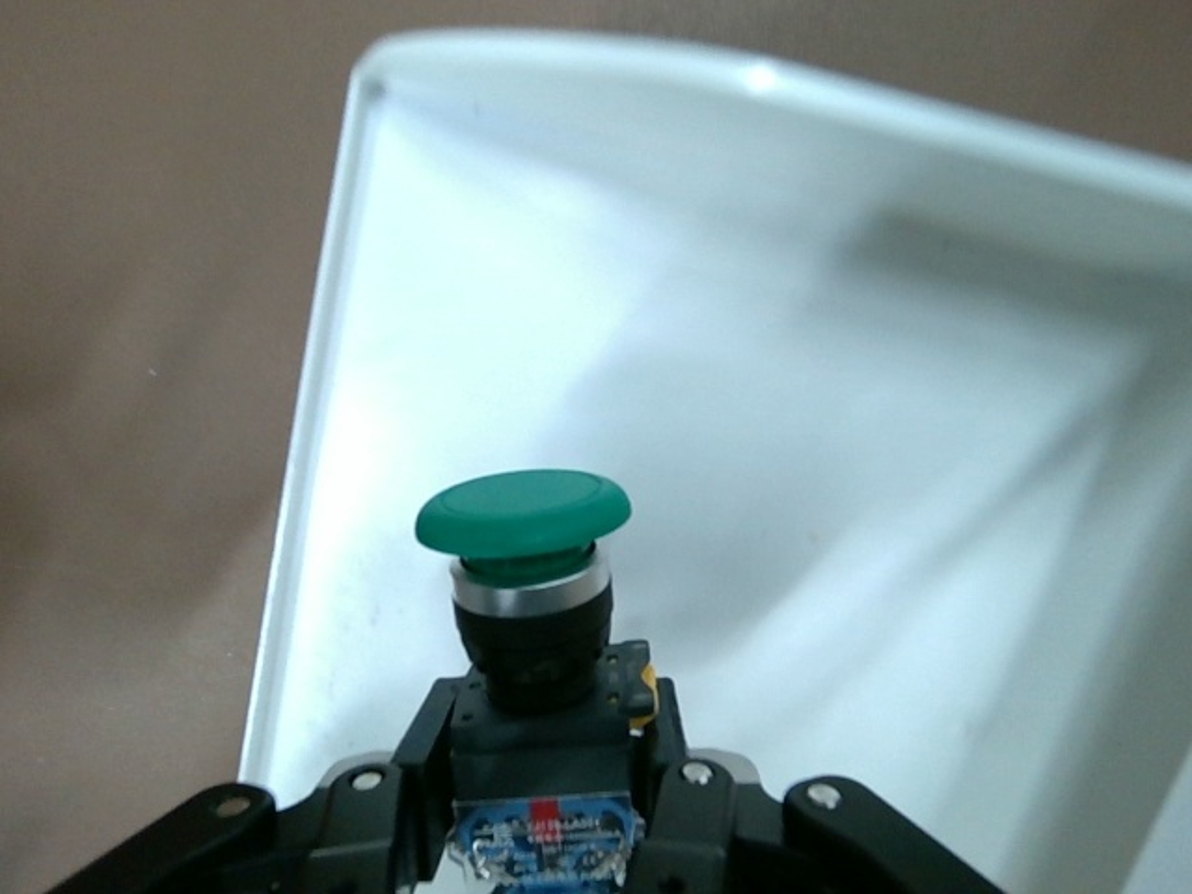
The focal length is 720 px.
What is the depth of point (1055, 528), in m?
0.228
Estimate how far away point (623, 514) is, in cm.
13.6
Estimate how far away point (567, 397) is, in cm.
22.5
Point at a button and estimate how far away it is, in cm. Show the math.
Pixel: (522, 522)
Opposite edges: (416, 525), (630, 504)
Size in the image = √((630 - 416)² + (525 - 504)²) = 215 px
Real size ≈ 3.9 cm
Depth = focal length × real size / size in the image = 720 × 3.9 / 215 = 13.1 cm
